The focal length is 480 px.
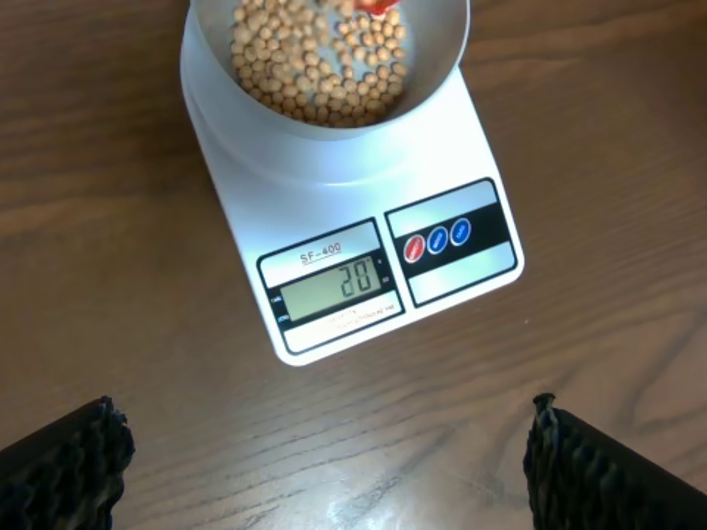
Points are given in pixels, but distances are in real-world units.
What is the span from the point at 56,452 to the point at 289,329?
0.584 feet

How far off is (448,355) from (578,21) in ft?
0.780

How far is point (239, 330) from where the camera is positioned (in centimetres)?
26.1

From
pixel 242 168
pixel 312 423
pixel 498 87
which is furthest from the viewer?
pixel 498 87

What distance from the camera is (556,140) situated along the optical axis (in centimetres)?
31.0

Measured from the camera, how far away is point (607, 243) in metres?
0.311

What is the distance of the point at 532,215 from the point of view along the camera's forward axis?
0.993ft

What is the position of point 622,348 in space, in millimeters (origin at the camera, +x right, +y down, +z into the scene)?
(169, 52, 307)

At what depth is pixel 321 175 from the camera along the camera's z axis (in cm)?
24.5

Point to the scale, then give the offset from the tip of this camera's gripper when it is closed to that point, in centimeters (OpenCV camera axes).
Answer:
[476,273], offset (7.4, -2.9, 17.9)

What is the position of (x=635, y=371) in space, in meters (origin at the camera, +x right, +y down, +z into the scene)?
(0.177, 0.067, 0.307)

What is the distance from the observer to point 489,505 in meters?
0.281

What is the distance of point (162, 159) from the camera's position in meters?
0.260

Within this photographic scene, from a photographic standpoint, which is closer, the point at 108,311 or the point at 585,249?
the point at 108,311

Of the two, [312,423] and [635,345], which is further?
[635,345]

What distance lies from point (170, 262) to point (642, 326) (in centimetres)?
29.2

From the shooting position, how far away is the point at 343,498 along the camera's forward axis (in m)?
0.264

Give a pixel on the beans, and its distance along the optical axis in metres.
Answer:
(298, 66), 0.225 metres

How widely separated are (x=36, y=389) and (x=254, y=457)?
118 mm
